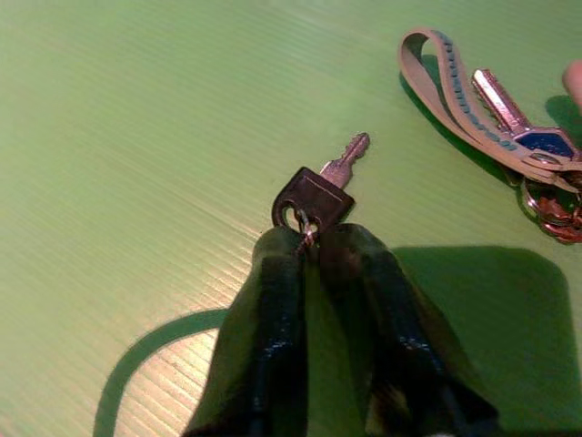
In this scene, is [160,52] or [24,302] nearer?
[24,302]

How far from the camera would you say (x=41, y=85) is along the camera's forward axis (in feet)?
0.49

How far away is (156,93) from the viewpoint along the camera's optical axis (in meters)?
0.14

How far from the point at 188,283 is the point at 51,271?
48 mm

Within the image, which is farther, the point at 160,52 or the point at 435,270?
the point at 160,52

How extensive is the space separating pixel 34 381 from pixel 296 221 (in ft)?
0.30

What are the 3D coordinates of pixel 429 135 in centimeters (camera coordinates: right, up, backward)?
(4.4, 2.6, -11.7)

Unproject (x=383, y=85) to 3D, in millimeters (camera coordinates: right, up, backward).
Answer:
(31, 45, -124)

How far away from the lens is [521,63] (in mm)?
122

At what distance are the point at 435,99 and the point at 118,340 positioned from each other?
0.400 feet

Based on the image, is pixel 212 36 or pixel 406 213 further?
pixel 212 36

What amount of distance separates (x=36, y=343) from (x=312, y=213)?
0.309 feet

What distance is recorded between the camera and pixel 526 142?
4.31 inches

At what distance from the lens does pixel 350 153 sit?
116mm

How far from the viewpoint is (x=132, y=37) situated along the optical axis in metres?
0.15

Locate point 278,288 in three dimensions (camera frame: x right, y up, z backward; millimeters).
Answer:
(-3, -13, -68)

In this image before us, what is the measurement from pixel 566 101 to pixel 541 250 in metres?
0.05

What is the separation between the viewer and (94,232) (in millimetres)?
123

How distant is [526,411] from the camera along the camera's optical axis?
9.1cm

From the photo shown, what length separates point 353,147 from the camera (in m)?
0.12

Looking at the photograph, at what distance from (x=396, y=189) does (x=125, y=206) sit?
0.09 metres
